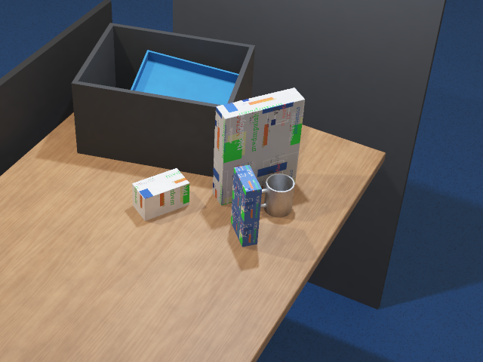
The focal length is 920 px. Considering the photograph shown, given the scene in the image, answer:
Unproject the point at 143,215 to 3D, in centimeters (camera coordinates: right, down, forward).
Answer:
(-23.5, 8.2, 220.7)

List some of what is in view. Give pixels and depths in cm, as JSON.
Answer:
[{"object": "box", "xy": [246, 205], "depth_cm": 207.7}]

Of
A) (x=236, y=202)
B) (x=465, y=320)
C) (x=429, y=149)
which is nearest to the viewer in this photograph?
(x=236, y=202)

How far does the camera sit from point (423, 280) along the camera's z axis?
336.1 cm

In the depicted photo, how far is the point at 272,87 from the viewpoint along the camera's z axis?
9.476ft

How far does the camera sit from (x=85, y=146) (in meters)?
2.377

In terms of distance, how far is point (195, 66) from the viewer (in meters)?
2.467

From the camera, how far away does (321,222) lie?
2.242 meters

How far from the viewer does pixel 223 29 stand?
284.7 centimetres

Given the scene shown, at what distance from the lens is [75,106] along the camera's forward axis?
2.300 metres

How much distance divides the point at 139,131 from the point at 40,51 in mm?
359

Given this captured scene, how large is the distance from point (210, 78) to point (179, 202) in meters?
0.412

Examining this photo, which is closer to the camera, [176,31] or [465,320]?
[176,31]

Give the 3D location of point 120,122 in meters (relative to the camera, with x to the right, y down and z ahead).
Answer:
(-0.303, -0.146, 2.302)

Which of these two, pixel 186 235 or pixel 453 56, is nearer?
pixel 186 235

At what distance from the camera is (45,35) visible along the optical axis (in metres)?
4.509

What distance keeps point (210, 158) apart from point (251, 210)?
0.272 meters

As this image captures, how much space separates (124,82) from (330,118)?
66.9cm
